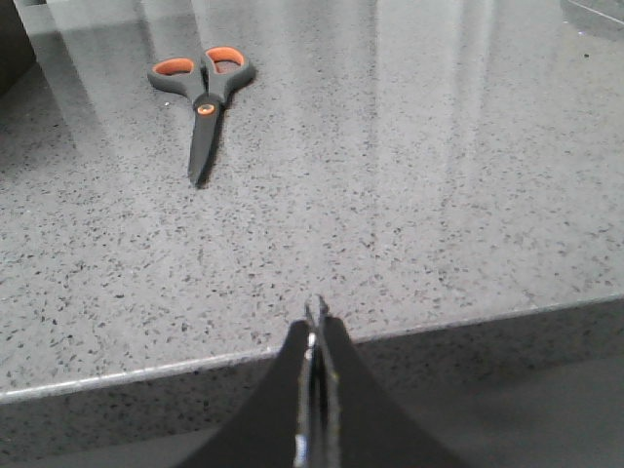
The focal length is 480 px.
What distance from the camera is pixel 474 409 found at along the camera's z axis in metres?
0.17

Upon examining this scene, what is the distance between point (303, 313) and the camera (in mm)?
178

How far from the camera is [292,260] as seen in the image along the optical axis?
0.20 m

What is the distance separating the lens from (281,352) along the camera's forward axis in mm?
95

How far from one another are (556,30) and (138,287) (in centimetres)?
39.3

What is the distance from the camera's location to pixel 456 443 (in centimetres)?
16.2

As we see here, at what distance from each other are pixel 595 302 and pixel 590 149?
0.11m

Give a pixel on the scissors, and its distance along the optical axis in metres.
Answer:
(202, 94), 0.329 metres

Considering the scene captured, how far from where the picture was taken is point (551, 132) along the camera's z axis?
27.1 cm

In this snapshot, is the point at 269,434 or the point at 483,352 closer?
the point at 269,434

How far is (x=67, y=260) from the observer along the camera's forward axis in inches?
8.41

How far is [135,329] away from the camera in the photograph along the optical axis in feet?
0.59

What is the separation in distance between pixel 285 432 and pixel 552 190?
7.91 inches

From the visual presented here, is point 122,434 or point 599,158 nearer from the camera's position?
point 122,434

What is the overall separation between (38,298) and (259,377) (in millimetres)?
100

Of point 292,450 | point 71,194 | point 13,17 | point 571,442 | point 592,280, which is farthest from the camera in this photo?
point 13,17

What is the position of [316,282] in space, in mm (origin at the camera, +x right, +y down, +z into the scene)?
(0, 23, 190)

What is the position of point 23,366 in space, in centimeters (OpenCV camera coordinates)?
(-10.2, 5.0, 16.9)
